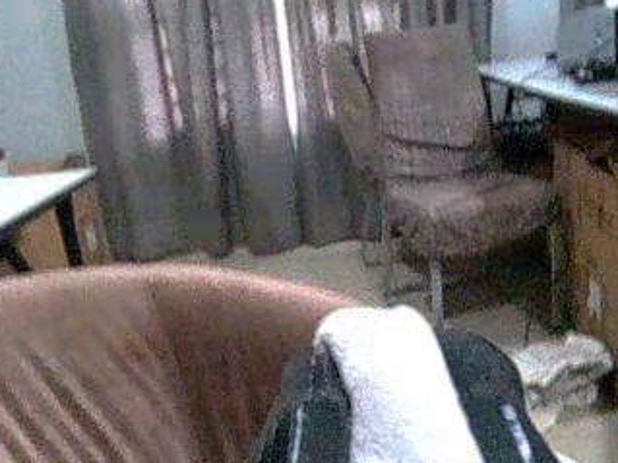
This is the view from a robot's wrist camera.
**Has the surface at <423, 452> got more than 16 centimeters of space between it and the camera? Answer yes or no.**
no

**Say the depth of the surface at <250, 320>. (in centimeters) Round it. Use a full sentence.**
The camera sees the surface at <250, 320> at a depth of 85 centimeters.

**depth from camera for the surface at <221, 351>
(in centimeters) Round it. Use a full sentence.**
The z-distance from the camera to the surface at <221, 351> is 84 centimeters.

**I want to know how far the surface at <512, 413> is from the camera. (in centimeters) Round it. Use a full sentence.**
The surface at <512, 413> has a depth from the camera of 7 centimeters.

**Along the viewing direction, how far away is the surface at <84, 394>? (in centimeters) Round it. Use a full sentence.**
The depth of the surface at <84, 394> is 76 centimeters.

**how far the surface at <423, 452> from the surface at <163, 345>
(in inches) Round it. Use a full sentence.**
The distance separating the surface at <423, 452> and the surface at <163, 345> is roughly 31 inches.

